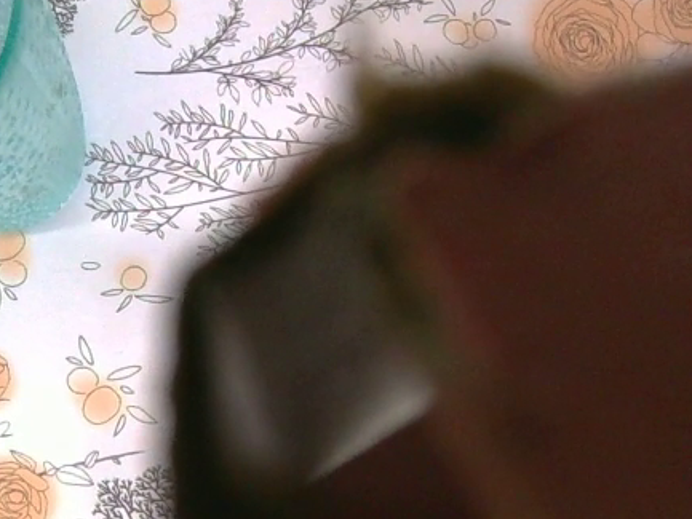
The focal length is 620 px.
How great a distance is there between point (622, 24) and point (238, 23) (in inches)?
5.47

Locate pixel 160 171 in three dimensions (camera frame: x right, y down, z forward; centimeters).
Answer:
(-6.2, -2.9, 20.6)

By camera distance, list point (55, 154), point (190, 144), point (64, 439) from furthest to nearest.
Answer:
point (190, 144) → point (64, 439) → point (55, 154)

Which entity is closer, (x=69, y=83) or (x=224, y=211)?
(x=69, y=83)

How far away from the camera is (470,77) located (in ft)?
0.75

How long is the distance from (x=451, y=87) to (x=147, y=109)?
0.10 metres

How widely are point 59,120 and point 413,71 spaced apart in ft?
0.41

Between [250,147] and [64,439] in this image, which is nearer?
[64,439]

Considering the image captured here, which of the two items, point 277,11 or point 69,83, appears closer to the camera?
point 69,83

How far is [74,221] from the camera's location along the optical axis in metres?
0.20

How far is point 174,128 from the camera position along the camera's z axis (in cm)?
20.9

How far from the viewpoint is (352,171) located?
217mm

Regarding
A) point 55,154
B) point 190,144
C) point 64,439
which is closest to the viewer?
point 55,154

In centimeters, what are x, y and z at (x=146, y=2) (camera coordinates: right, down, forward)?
(-6.8, -8.7, 21.3)

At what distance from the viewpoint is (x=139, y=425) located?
0.633ft

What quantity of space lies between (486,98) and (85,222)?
0.14 m

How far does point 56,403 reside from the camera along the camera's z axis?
0.19 metres

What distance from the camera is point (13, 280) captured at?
19.3cm

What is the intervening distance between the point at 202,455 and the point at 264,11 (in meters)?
0.15

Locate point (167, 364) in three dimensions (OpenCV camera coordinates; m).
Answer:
(-0.059, 0.034, 0.197)

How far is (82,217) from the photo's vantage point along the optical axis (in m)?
0.20

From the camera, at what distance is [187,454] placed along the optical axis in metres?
0.19
